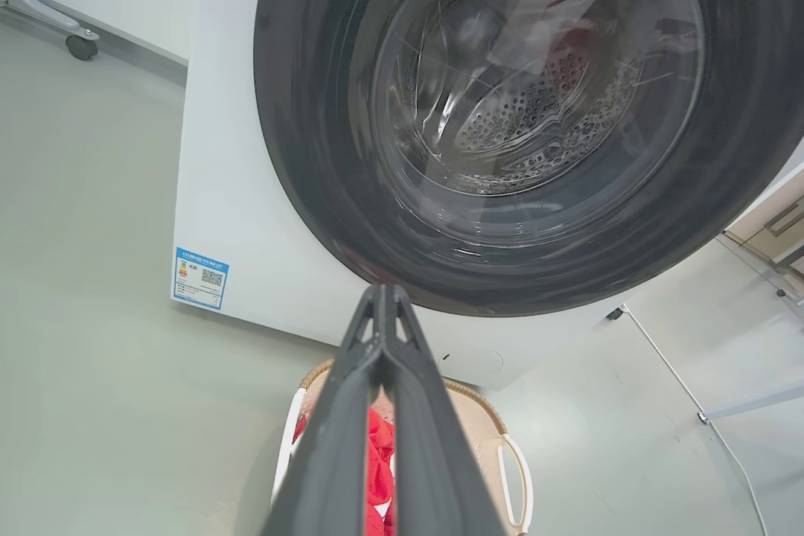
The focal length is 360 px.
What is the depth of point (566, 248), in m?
0.438
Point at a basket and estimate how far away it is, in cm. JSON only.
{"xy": [485, 430], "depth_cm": 52.5}
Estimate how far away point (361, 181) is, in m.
0.385
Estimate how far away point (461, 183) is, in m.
0.427
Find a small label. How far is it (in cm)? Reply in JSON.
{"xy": [201, 274], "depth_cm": 51.3}
